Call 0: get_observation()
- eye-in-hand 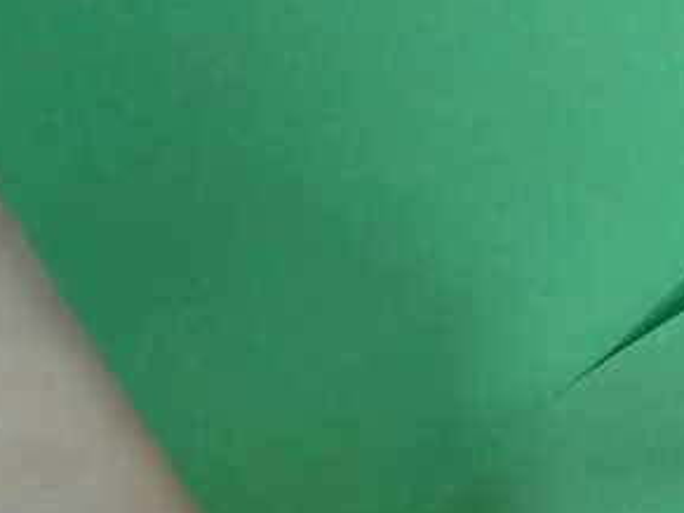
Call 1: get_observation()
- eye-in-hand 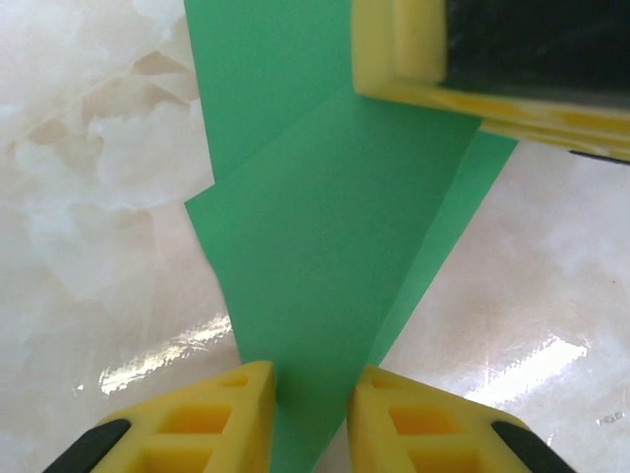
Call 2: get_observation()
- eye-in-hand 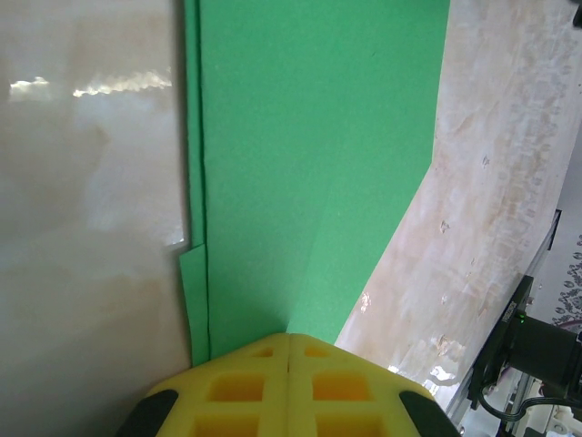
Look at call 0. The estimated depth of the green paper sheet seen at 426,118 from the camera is 0.081 meters.
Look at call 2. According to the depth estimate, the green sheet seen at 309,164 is 0.078 meters from the camera.
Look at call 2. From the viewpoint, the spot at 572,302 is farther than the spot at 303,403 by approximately 0.567 meters.
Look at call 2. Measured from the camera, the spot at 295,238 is 0.081 meters away.
